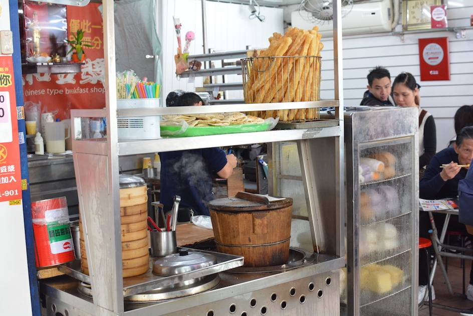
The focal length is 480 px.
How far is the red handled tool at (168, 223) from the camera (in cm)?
185.1
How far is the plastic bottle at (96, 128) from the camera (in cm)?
493.4
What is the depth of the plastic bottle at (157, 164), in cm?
521.1
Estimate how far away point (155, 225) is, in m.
1.917
